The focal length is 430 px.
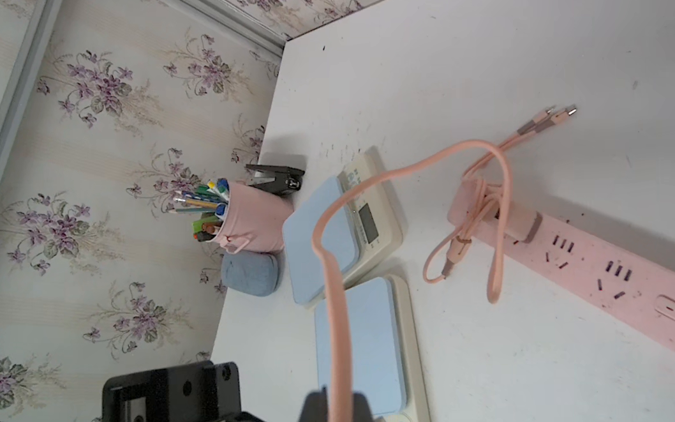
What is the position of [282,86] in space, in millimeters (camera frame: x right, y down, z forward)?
(-106, -225, 809)

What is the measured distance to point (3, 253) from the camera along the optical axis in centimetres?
63.9

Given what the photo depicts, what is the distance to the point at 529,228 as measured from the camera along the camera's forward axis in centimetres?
36.8

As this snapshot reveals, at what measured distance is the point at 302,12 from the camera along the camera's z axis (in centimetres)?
76.4

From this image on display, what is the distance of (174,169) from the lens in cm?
79.0

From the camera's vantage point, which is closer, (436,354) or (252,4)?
(436,354)

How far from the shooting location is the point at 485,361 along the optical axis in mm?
405

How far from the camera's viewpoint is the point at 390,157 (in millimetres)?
550

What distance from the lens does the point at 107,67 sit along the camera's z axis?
704 mm

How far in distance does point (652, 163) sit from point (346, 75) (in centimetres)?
43.3

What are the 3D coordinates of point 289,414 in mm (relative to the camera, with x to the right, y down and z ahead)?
(-63, 247, 590)

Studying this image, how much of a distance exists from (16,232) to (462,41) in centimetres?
68.7

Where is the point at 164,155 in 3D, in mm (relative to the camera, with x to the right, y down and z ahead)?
(-316, -97, 776)

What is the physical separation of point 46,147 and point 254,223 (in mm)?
351

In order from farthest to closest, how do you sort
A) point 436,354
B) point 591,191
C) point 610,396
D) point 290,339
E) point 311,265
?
point 290,339 → point 311,265 → point 436,354 → point 591,191 → point 610,396

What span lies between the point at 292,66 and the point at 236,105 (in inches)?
5.68

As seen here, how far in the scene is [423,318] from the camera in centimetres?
46.4

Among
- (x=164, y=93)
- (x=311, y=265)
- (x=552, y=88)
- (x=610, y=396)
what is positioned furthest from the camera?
(x=164, y=93)

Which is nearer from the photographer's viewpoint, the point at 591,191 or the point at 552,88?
the point at 591,191

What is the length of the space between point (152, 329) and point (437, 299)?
0.56 metres

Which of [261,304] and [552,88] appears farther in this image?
[261,304]

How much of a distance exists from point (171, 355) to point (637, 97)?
0.80 meters

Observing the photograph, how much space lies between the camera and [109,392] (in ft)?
0.63
